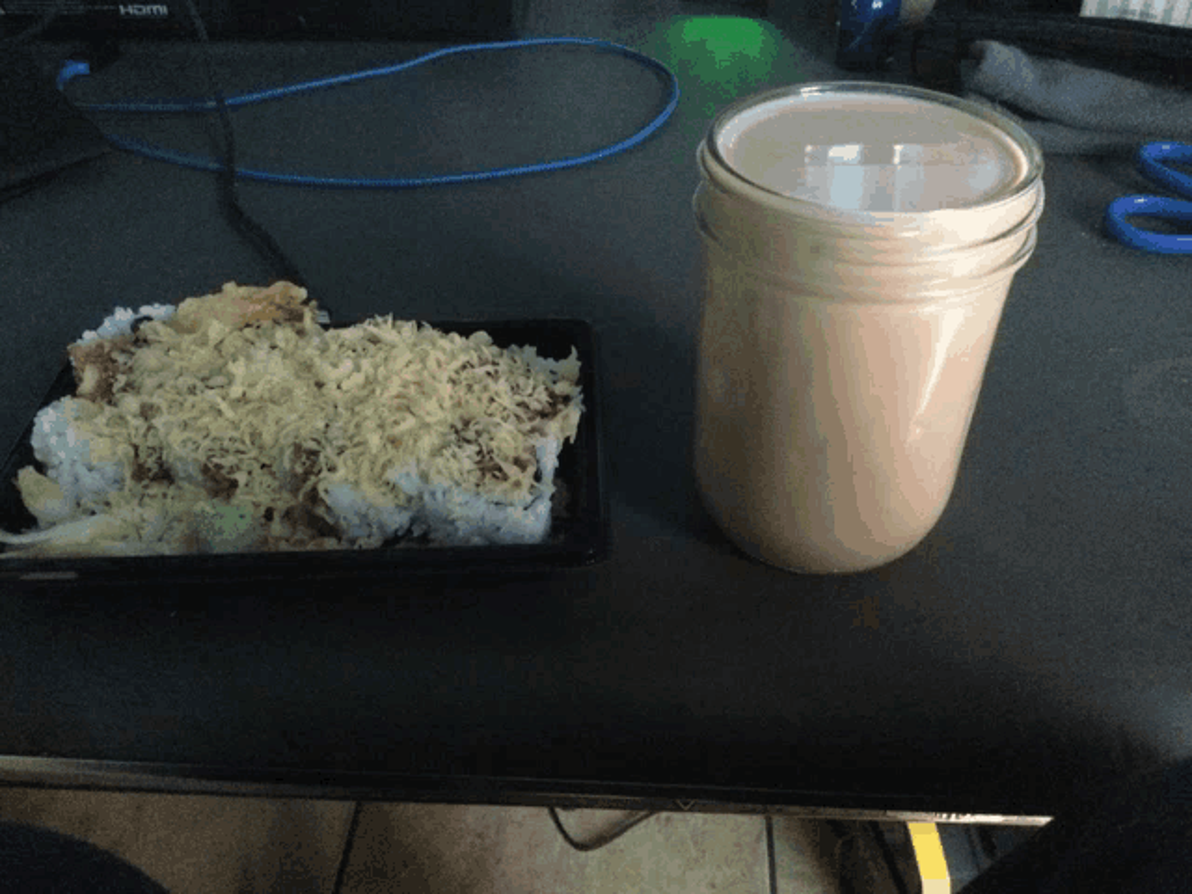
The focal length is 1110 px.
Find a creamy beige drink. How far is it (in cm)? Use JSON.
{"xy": [852, 311], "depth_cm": 26.0}
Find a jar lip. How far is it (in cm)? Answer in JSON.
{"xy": [885, 92], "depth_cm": 29.7}
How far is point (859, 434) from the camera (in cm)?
28.0
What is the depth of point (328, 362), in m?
0.348
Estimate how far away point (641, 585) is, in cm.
32.5
